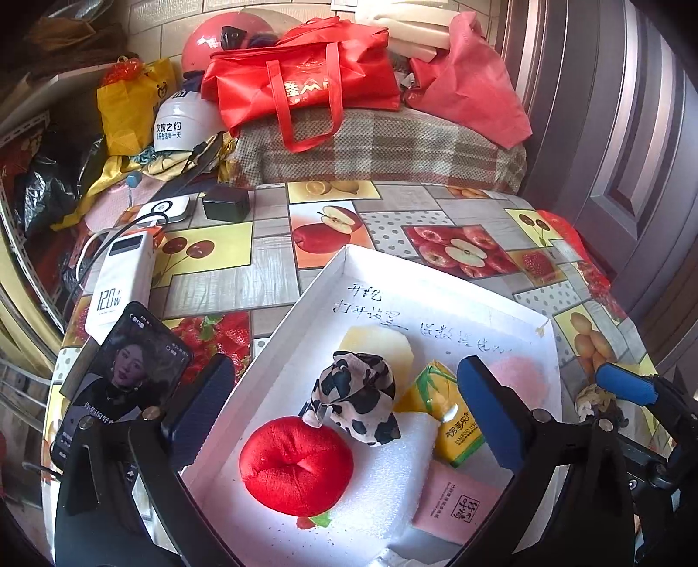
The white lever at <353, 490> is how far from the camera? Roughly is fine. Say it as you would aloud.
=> not in the image
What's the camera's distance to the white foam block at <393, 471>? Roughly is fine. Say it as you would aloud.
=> five inches
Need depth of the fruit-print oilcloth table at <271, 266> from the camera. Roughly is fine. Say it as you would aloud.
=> twelve inches
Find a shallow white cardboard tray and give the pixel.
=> <441, 279>
